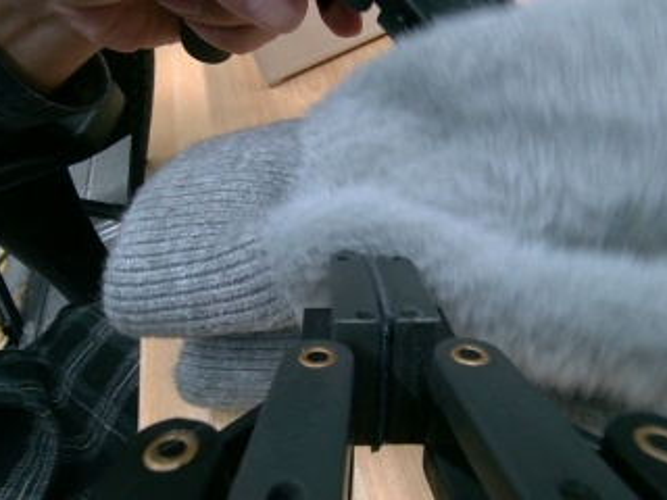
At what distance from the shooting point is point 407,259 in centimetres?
10.7

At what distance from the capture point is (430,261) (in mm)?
112

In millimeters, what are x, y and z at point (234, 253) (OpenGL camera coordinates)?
(-29, -1, -131)

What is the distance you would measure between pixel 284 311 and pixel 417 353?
6.4cm

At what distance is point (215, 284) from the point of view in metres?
0.13

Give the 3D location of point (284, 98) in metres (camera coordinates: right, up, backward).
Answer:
(-0.033, 0.102, -0.305)

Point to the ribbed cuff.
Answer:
(188,251)

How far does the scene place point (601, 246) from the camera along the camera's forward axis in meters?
0.11

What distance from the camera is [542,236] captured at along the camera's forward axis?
0.381 feet

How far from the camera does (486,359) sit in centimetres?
6.8

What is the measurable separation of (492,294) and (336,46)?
252mm

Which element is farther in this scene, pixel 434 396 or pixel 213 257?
pixel 213 257

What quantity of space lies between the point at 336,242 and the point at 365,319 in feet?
0.16

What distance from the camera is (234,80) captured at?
1.119ft

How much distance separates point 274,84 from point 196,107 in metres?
0.06

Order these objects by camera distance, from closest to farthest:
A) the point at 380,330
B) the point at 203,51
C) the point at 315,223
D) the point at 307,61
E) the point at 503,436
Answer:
the point at 503,436, the point at 380,330, the point at 315,223, the point at 203,51, the point at 307,61

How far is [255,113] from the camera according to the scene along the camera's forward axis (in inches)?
12.00

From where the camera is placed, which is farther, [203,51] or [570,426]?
[203,51]
